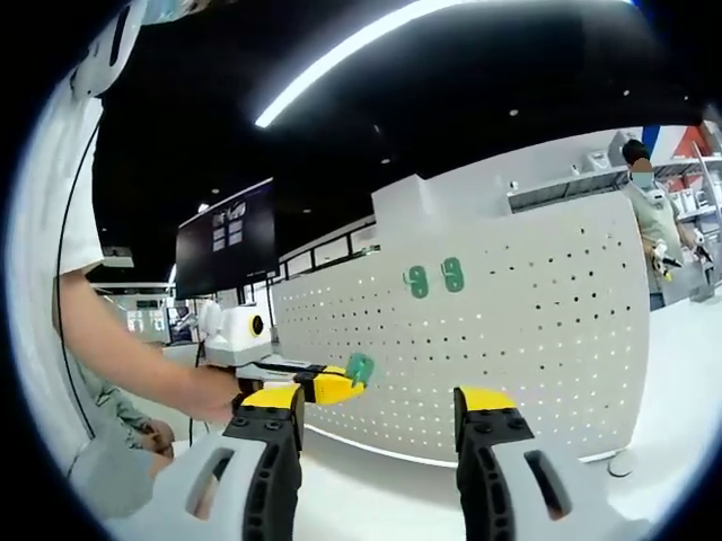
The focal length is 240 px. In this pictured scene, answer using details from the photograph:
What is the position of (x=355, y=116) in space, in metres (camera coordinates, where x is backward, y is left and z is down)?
(-2.056, 0.189, -1.649)

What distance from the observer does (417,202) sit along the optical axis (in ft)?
9.31

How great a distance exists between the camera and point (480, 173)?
2495 millimetres

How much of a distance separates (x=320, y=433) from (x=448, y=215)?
2.75 m

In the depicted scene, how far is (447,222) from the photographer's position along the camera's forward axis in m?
2.77

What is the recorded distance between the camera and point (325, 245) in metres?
4.62

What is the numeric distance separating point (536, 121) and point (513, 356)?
294.6 centimetres

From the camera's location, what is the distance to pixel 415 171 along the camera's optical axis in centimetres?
293.2

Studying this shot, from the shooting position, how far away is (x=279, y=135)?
2.09m

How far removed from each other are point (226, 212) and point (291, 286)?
20.65 inches

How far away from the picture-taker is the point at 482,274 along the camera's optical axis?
10.96 inches

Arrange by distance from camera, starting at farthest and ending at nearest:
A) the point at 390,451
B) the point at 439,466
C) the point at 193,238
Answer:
the point at 193,238
the point at 390,451
the point at 439,466

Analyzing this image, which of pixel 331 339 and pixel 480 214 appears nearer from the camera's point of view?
pixel 331 339

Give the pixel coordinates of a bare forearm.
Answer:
(124, 351)

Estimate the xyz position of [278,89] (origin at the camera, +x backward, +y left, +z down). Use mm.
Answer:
(-1440, 819, -1593)

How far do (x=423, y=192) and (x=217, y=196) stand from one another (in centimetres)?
265.8

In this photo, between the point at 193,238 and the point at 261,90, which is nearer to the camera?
the point at 193,238

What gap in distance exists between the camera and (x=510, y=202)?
6.399ft
